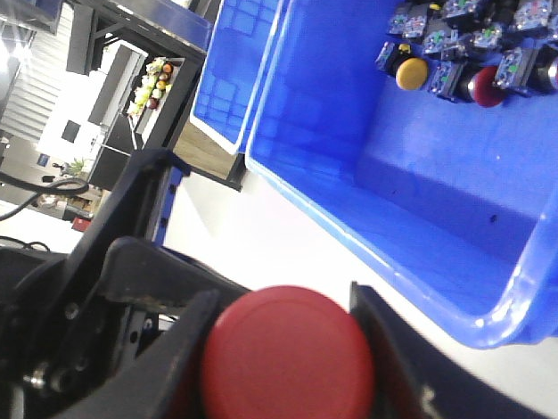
greater camera distance (the surface at (373, 251), the surface at (546, 283)): The surface at (373, 251)
the surface at (261, 342) camera distance: 8.9 cm
the surface at (231, 361) camera depth: 8.7 cm
closer one (the surface at (266, 127), the surface at (421, 373)): The surface at (421, 373)
the surface at (102, 281) depth from viewpoint: 15.6 cm
the surface at (421, 373)–the surface at (102, 281) distance: 11.8 cm
straight-line distance the surface at (266, 127) to the surface at (546, 283): 41.6 cm
